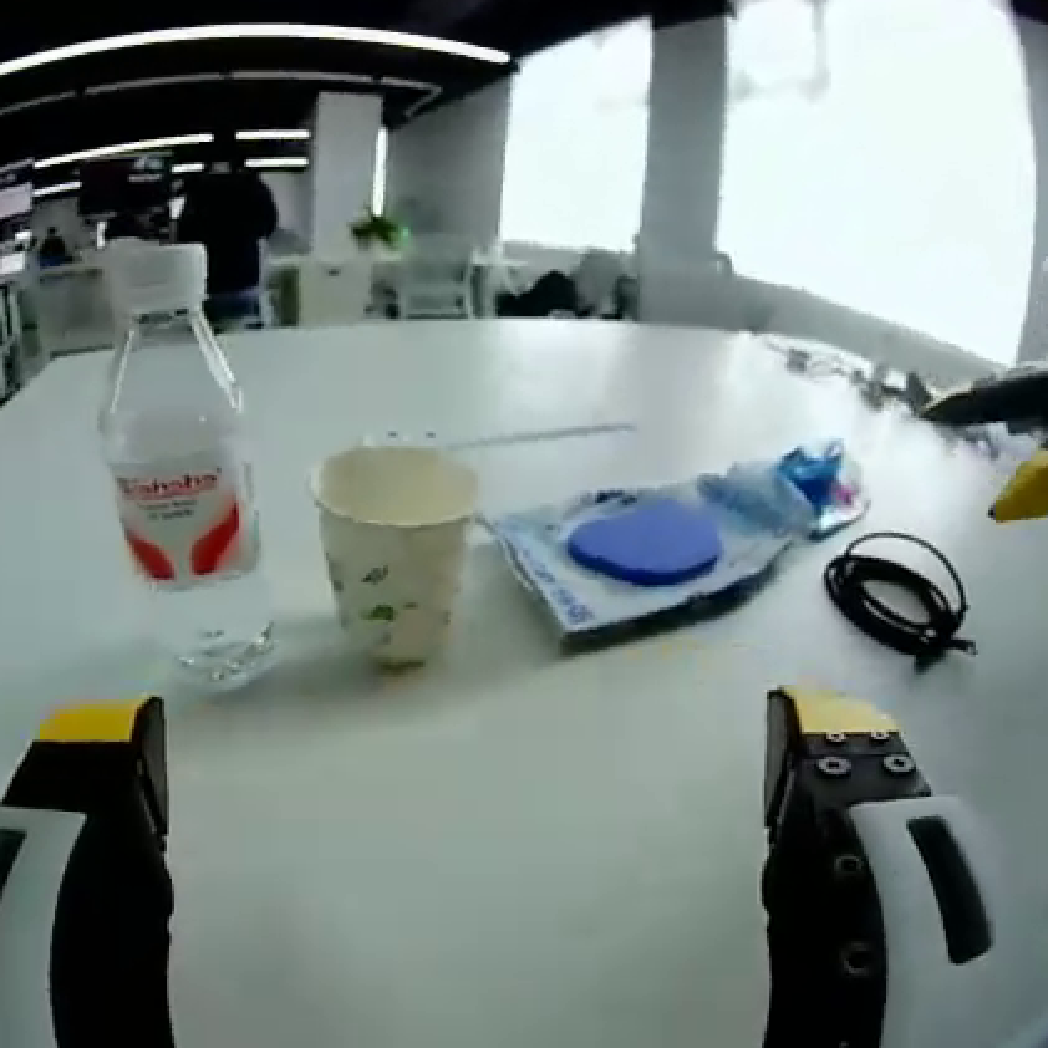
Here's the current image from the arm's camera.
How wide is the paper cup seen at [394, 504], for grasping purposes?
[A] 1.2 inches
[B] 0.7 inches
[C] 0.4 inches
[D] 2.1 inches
D
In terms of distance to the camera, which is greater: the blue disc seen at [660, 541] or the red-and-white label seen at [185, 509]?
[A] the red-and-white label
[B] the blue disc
B
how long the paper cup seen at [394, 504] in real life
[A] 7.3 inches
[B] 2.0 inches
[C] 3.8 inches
C
